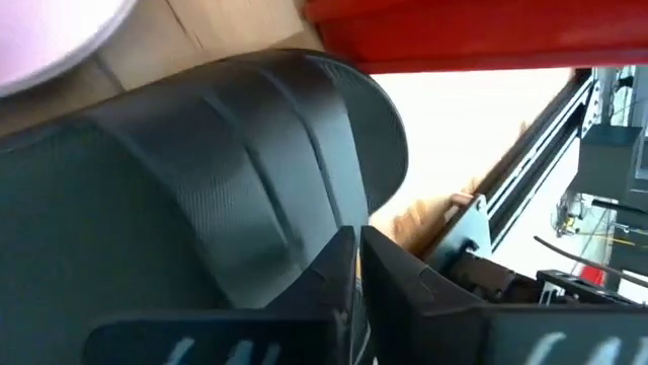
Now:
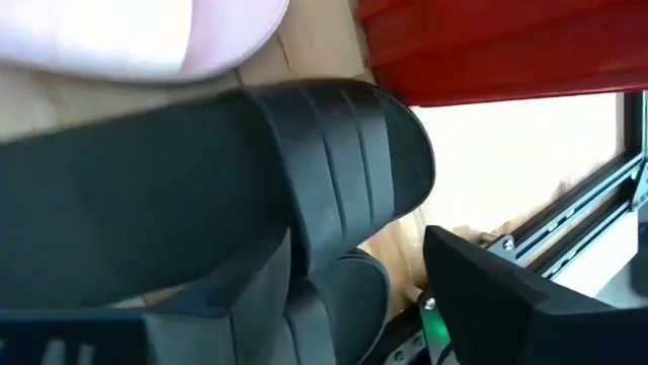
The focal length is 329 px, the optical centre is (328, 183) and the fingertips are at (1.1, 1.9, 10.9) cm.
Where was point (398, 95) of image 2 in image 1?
[353, 62]
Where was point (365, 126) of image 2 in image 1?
[316, 119]
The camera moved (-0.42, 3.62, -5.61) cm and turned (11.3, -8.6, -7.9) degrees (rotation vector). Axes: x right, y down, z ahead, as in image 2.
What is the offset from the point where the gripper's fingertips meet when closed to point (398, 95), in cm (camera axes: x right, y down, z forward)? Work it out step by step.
In image 1: (353, 62)
Lens distortion: small
Without the rotation = (353, 62) rotated by (-11.3, 8.6, 7.9) degrees = (413, 137)
Parallax in y = 137 − 95 = 42 px
Pixels from centre = 137 − 183 = -46 px
Depth = (focal length × move down − pixels from centre × move ahead) / parallax = (329 × 3.62 − (-46) × (-5.61)) / 42 = (1190.98 − 258.06) / 42 = 932.92 / 42 = 22.2 cm
Right of the camera = (x − centre x) × depth / focal length = (398 − 328) × 22.2 / 329 = 4.7 cm
Down from the camera = (y − centre y) × depth / focal length = (95 − 183) × 22.2 / 329 = -5.9 cm
From the fingertips = (right, down, depth) − fingertips = (4.7, -5.9, 22.2) − (1.1, 1.9, 10.9) = (3.6, -7.8, 11.3) cm
Is that point where the fingertips would close? no
